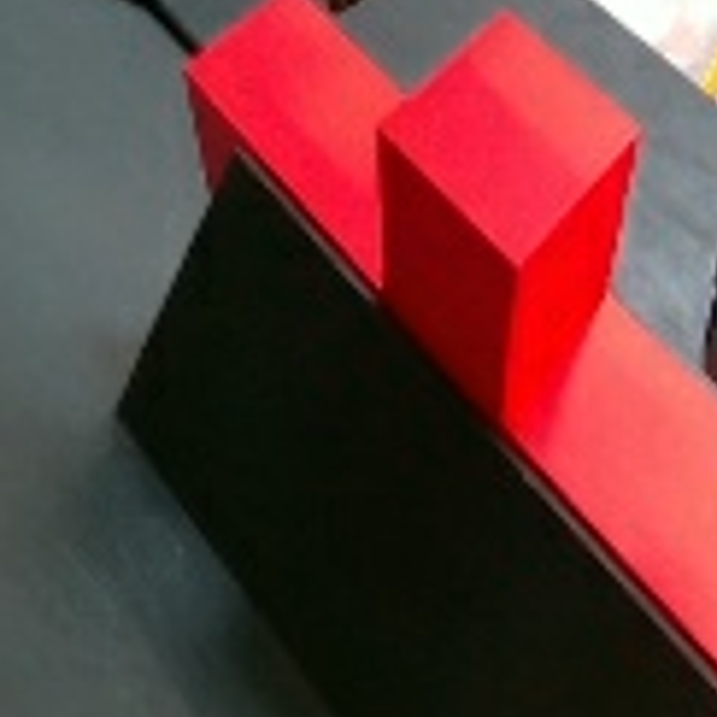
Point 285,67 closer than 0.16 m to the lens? no
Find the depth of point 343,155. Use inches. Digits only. 7.4
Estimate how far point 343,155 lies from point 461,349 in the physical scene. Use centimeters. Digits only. 4.9
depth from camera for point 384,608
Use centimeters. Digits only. 16.3
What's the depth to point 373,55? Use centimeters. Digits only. 49.6
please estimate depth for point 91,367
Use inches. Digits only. 8.1
